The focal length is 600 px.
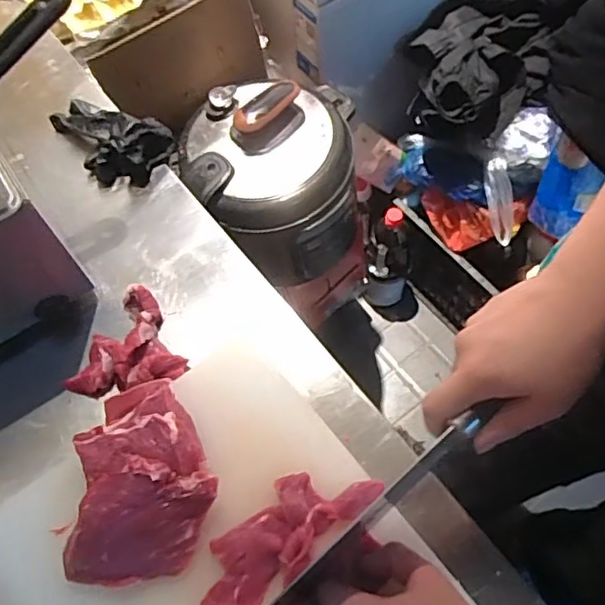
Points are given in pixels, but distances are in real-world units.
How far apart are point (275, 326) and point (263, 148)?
1.184 ft

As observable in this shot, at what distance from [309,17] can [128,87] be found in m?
0.296

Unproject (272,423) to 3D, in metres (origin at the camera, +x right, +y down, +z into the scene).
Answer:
(-0.027, 0.110, 0.538)

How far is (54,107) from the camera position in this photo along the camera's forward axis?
746 mm

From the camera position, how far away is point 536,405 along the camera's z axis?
38.0cm

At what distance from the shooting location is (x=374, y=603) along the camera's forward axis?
40.2cm

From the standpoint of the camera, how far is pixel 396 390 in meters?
1.321

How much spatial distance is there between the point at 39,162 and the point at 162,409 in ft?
1.205

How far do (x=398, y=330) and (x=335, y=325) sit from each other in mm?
149

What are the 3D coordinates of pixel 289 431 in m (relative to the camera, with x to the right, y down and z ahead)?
(-0.012, 0.116, 0.534)

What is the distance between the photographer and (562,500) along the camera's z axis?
3.333 ft

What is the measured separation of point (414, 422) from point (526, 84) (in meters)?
0.688

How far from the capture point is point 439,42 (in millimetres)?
986

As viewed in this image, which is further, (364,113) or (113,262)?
(364,113)

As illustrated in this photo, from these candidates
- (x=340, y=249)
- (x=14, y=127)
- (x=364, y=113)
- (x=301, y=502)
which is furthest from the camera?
(x=364, y=113)

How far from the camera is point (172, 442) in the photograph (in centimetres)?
48.0

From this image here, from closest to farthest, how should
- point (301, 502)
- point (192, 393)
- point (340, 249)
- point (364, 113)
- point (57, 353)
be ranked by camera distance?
point (301, 502) → point (192, 393) → point (57, 353) → point (340, 249) → point (364, 113)

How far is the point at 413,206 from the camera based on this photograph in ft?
4.158

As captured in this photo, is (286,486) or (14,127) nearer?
(286,486)

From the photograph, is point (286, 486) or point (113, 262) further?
point (113, 262)

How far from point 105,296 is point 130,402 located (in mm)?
132

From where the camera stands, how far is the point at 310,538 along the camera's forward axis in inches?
18.36

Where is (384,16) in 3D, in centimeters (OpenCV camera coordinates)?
(13.9, -48.3, 101.1)
